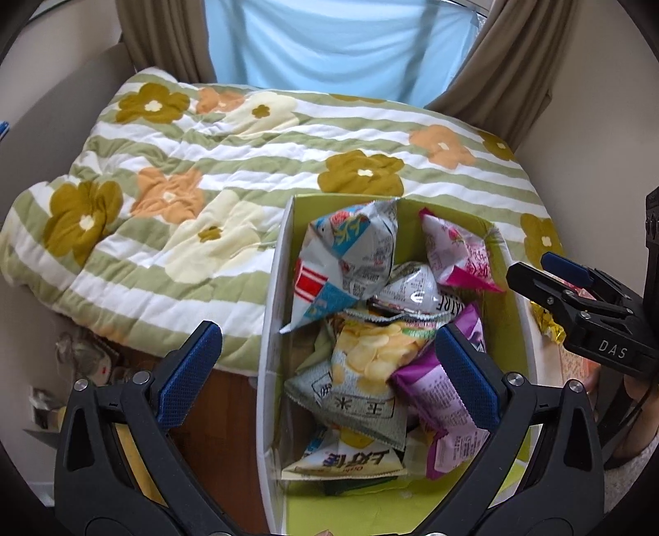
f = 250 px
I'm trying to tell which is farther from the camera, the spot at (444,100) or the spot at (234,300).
The spot at (444,100)

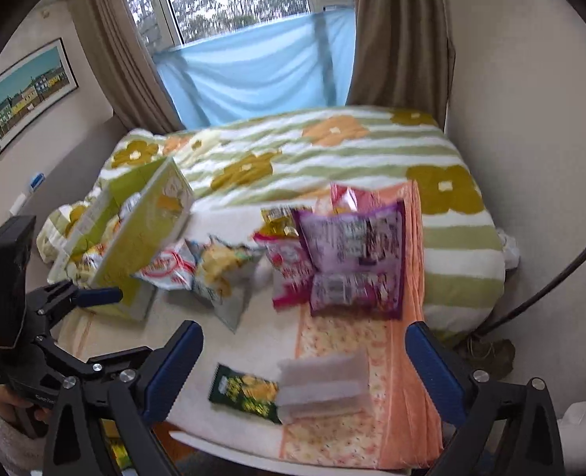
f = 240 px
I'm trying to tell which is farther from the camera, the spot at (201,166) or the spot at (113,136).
The spot at (113,136)

